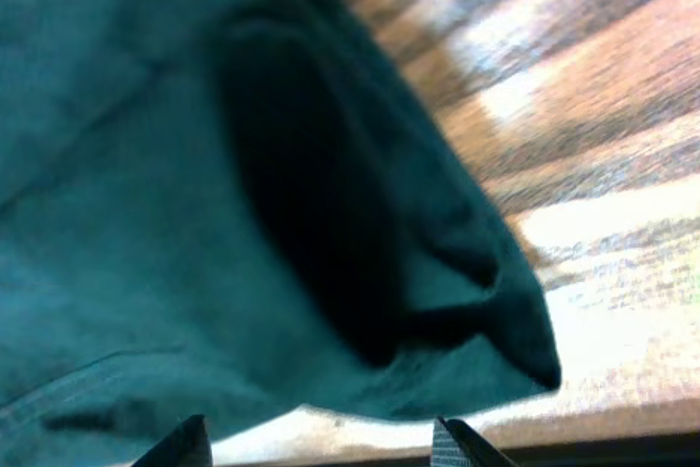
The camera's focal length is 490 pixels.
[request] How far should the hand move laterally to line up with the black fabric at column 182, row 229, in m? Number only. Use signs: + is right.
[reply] -0.033
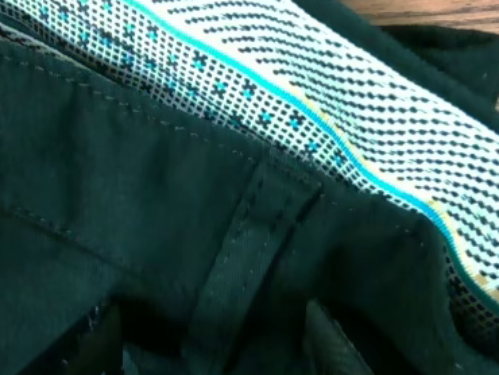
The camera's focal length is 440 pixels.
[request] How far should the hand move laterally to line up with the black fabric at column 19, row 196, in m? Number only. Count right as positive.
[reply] -0.050
